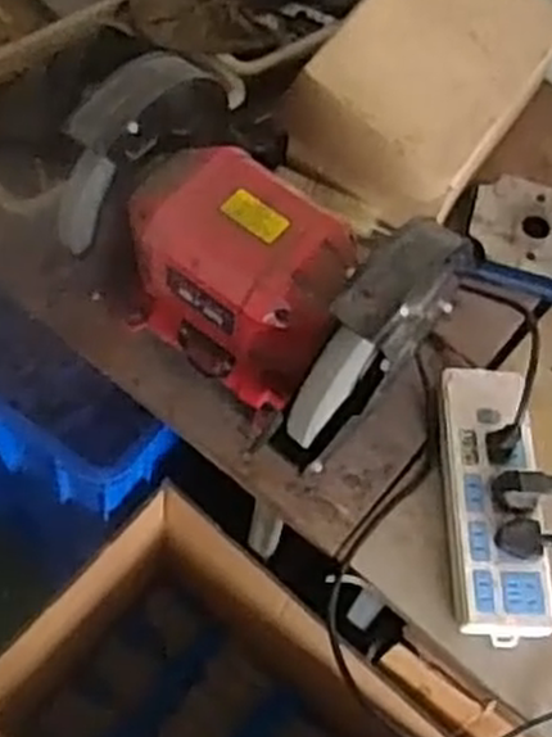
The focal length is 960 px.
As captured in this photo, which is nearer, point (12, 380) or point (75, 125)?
point (75, 125)

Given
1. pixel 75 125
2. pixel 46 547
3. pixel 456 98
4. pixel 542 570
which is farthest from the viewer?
pixel 46 547

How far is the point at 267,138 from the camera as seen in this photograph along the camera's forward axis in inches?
41.40

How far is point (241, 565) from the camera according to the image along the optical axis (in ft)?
3.70

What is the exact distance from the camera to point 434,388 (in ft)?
3.12

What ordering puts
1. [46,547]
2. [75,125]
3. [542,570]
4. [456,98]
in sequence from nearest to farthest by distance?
[75,125], [542,570], [456,98], [46,547]

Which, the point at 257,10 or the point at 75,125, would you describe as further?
the point at 257,10

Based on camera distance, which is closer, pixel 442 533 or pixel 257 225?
pixel 257 225

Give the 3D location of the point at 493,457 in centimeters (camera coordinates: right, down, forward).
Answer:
(19.8, 8.1, 89.8)

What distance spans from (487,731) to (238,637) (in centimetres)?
52.3

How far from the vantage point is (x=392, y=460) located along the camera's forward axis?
0.92m

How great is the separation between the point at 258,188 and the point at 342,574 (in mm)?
344

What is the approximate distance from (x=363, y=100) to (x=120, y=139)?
281mm

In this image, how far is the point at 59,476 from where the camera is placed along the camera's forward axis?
3.611 feet

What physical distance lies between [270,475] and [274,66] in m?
0.46

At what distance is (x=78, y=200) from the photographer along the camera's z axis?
80.4 centimetres

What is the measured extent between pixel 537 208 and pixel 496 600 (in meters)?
0.42

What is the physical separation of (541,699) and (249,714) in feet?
2.21

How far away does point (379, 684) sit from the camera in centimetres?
108.4

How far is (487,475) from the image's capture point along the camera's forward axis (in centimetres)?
88.0

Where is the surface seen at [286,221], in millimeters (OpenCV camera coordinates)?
(9, -120, 776)

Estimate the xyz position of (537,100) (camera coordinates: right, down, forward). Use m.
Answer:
(0.310, -0.319, 1.144)

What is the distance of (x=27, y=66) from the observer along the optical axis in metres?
1.05
